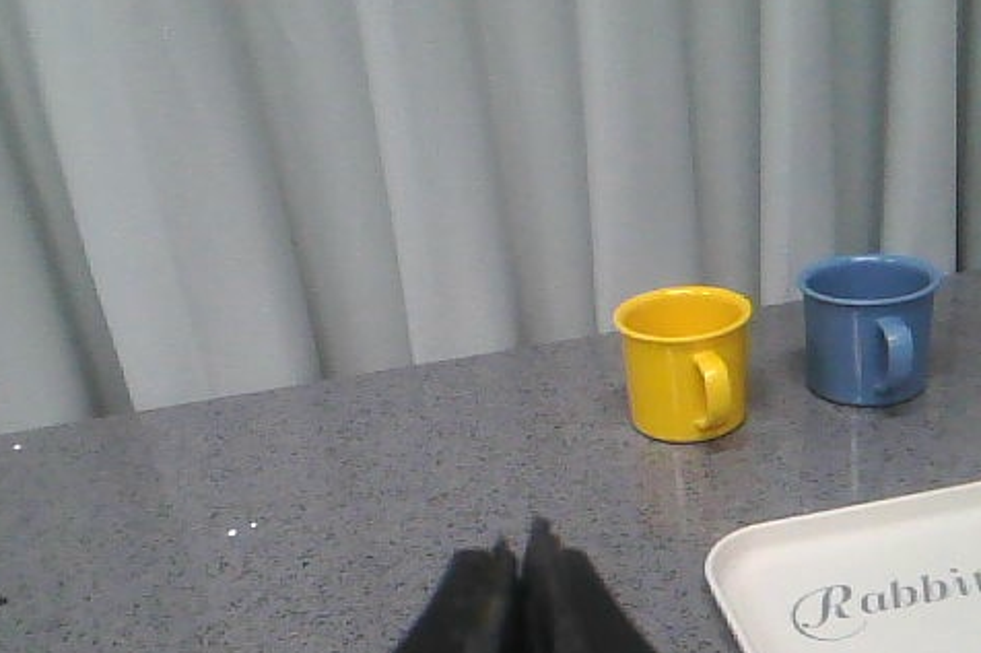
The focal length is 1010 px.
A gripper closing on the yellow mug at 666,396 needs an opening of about 6.8 cm.
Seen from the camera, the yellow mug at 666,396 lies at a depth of 56.4 cm.
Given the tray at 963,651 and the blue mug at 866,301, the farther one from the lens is the blue mug.
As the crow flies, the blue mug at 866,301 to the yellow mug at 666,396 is 11.9 cm.
